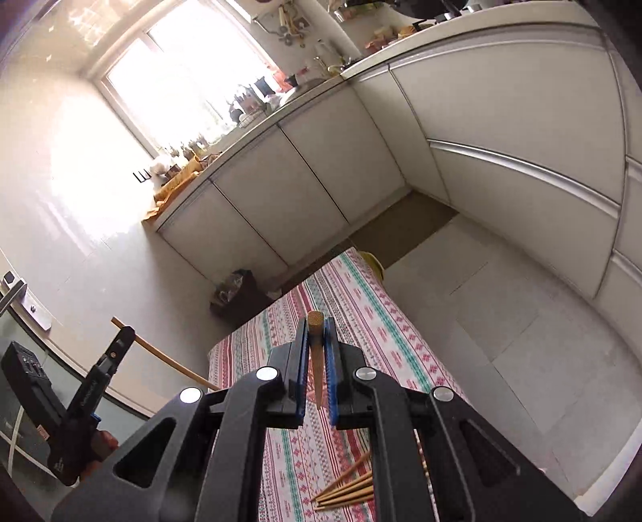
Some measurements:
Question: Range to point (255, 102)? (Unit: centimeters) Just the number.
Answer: 125.8

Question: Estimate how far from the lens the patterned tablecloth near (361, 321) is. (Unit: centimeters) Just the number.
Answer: 53.7

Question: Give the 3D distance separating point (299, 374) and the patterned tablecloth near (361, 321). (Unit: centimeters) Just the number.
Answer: 47.2

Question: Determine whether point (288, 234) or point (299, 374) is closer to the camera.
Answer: point (299, 374)

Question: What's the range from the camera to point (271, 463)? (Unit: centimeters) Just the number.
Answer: 38.8

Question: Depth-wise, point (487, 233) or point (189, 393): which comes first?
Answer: point (189, 393)

